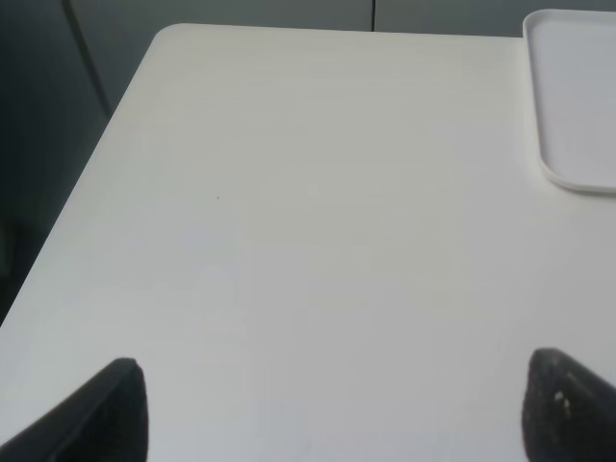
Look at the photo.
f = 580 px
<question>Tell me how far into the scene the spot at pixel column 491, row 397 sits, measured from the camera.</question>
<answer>The spot at pixel column 491, row 397 sits 0.374 m from the camera.</answer>
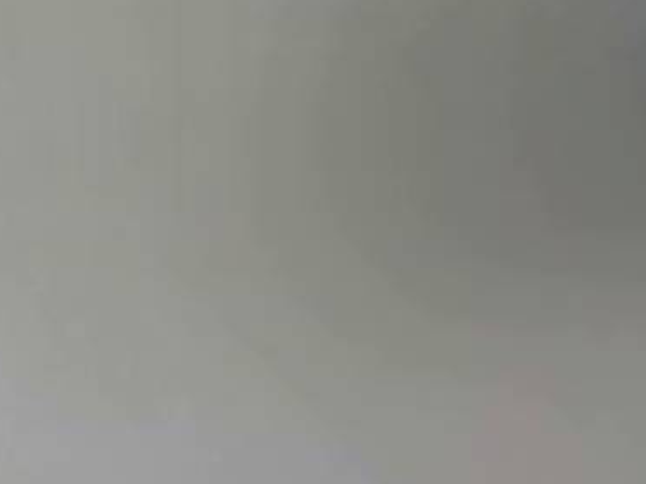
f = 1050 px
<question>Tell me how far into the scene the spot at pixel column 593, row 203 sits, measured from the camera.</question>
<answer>The spot at pixel column 593, row 203 sits 0.206 m from the camera.</answer>
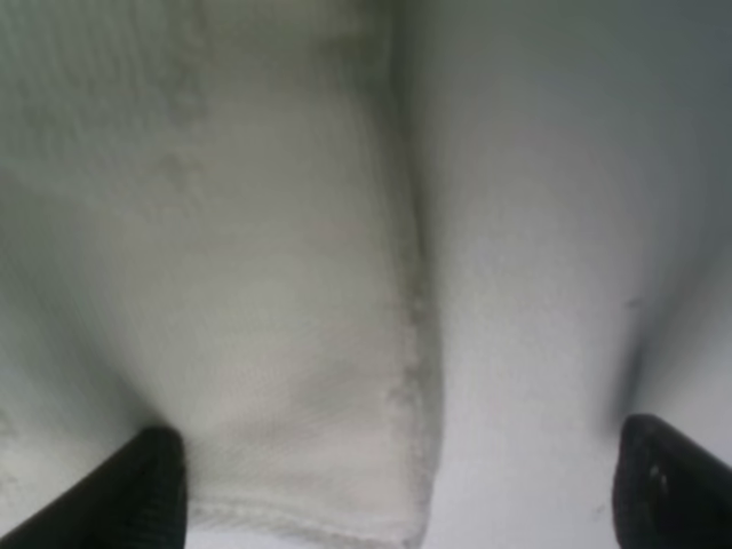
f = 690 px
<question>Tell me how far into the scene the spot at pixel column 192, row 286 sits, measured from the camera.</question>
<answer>The spot at pixel column 192, row 286 sits 0.101 m from the camera.</answer>
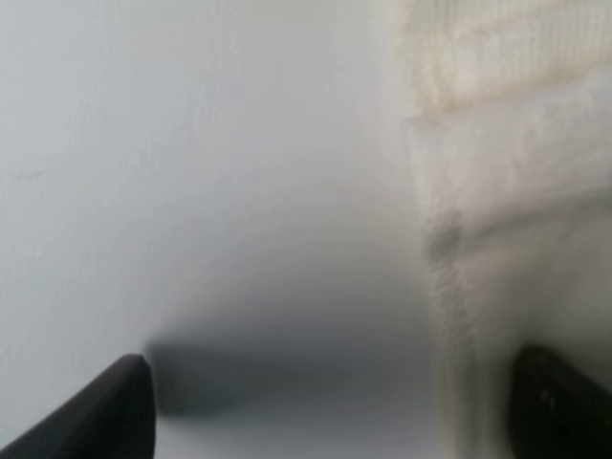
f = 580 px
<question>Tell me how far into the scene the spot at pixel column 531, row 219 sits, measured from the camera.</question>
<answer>The spot at pixel column 531, row 219 sits 0.107 m from the camera.</answer>
